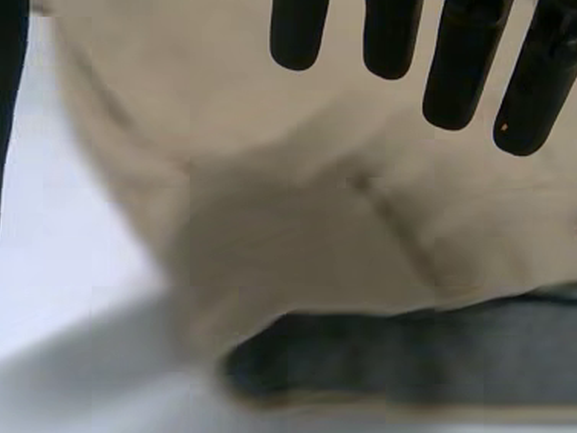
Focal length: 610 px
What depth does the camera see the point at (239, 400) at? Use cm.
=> 30.5
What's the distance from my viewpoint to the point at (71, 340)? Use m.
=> 0.311
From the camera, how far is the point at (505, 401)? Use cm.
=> 32.7
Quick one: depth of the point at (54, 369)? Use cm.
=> 30.0
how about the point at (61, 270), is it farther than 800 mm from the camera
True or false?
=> false
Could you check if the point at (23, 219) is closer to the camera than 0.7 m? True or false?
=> true
